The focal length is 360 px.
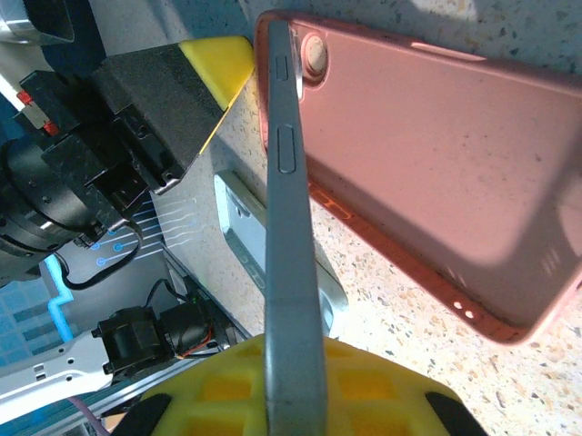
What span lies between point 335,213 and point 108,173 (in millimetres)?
103

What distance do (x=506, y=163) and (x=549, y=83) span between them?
2.2cm

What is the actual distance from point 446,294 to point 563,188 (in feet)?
0.170

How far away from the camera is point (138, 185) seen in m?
0.175

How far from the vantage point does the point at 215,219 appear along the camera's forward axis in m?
0.353

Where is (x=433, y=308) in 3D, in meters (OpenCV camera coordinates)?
(0.054, 0.033, 0.136)

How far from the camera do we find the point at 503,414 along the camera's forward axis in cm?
12.4

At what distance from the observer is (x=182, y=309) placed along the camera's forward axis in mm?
493

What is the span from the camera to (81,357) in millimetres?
416

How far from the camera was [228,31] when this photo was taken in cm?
20.6

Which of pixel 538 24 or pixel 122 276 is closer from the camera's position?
pixel 538 24

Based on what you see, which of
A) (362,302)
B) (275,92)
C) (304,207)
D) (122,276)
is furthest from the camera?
(122,276)

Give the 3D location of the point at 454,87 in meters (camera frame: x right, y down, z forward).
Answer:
(0.046, -0.038, 0.101)

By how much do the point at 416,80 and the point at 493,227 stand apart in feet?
0.165

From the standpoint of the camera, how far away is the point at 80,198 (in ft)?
0.492

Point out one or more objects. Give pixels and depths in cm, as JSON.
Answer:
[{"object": "pink phone case", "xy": [427, 173], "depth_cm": 11.8}]

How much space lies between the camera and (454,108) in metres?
0.103

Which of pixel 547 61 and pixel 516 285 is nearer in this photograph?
pixel 547 61
